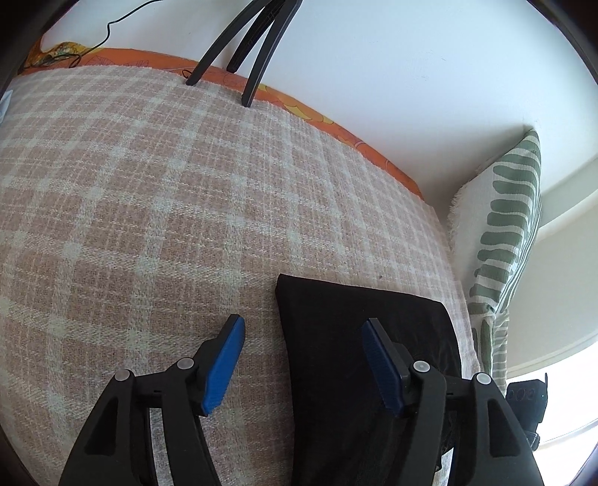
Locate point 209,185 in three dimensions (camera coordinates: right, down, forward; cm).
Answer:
(-6.3, -4.9, 14.2)

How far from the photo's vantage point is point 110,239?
0.090 metres

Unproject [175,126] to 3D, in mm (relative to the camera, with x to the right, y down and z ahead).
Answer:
(-101, -105, 142)

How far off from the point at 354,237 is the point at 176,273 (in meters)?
0.162

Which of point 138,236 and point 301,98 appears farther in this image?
point 301,98

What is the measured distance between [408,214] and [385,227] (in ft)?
0.364

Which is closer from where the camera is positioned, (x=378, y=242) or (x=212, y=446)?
(x=212, y=446)

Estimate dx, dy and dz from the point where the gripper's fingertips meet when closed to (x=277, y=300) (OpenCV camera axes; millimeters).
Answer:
(-15, -9, 8)

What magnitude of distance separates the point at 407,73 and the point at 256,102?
0.828ft

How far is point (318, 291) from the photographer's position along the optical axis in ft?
0.505

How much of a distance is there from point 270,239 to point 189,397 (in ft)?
0.375

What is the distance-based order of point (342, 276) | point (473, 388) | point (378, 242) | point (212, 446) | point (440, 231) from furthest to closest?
point (440, 231) > point (378, 242) > point (342, 276) > point (212, 446) > point (473, 388)

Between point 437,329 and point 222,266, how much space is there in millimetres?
243

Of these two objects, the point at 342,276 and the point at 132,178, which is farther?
the point at 342,276

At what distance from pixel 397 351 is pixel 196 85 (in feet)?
0.928

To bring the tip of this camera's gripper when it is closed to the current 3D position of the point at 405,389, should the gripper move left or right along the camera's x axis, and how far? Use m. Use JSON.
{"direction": "right", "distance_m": 0.036}

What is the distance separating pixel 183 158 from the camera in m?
0.137

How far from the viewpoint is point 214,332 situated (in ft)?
0.357

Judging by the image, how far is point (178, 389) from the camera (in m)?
0.058

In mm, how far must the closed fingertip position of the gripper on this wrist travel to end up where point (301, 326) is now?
7

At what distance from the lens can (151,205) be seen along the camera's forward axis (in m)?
0.111

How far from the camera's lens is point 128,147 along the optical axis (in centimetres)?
11.2

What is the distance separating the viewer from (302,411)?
0.362 feet

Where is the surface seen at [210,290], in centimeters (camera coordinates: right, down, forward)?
(-4.9, 1.7, 11.6)

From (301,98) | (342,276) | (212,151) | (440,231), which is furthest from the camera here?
(440,231)

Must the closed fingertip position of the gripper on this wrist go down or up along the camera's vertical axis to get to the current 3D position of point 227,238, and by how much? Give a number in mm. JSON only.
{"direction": "up", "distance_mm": 47}

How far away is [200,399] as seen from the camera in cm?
5.9
